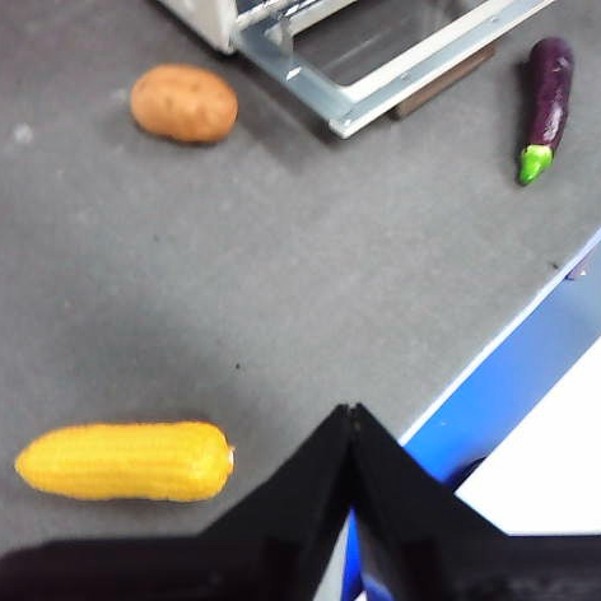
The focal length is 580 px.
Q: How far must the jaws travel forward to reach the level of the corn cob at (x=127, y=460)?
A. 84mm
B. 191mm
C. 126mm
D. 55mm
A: B. 191mm
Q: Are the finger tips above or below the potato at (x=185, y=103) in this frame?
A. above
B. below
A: B. below
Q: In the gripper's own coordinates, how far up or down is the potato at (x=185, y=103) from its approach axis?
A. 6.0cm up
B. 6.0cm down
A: A. 6.0cm up
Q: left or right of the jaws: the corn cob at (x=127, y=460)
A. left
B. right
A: A. left
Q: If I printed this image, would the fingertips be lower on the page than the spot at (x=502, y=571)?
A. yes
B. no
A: B. no
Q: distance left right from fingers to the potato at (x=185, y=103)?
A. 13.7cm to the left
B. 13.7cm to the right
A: A. 13.7cm to the left
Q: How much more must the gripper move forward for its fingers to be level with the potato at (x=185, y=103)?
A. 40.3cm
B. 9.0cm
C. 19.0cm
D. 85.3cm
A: A. 40.3cm
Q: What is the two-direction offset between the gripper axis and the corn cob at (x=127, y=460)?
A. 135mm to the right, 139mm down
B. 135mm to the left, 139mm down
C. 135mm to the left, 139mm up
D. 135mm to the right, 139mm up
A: B. 135mm to the left, 139mm down
